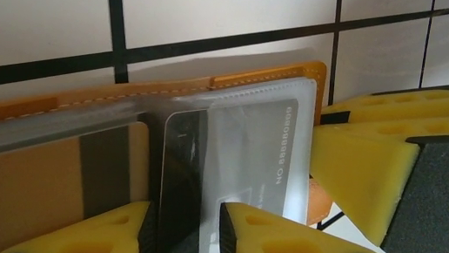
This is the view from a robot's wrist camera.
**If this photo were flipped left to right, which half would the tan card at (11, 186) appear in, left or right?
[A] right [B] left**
A

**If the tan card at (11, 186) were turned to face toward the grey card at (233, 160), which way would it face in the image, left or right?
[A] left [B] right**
B

